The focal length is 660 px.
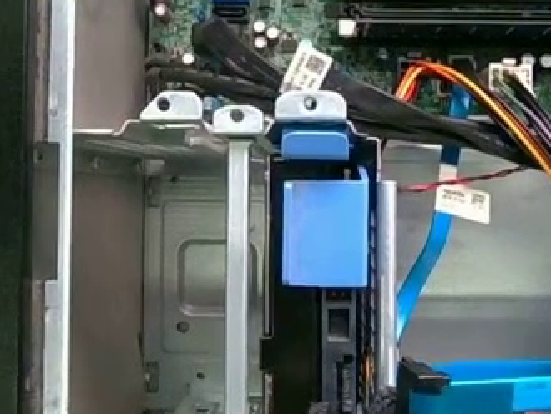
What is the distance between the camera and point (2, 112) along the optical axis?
0.149 metres

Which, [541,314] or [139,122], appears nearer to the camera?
[139,122]

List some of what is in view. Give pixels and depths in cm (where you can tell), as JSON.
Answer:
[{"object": "flat blue data cable", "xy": [505, 388]}, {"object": "disk", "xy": [324, 338], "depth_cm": 16.7}]

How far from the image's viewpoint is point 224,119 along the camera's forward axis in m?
0.162

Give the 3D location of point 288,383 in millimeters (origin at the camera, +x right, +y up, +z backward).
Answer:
(3, -44, -168)

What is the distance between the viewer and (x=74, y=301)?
0.739 ft

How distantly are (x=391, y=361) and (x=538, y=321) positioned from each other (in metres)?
0.171

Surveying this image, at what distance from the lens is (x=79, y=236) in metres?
0.233

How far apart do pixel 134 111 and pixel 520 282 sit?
0.195 metres

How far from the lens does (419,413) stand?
160 millimetres

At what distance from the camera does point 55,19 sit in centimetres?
15.5

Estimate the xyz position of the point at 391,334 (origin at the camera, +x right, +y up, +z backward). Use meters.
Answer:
(0.030, -0.033, -0.173)

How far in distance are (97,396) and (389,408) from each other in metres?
0.121

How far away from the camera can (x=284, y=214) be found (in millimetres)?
164

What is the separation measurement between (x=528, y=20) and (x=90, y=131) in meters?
0.187

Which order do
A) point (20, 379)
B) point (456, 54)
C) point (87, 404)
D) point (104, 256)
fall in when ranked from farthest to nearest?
1. point (456, 54)
2. point (104, 256)
3. point (87, 404)
4. point (20, 379)

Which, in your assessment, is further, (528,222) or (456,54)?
(528,222)

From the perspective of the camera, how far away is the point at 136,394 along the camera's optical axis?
0.296 metres
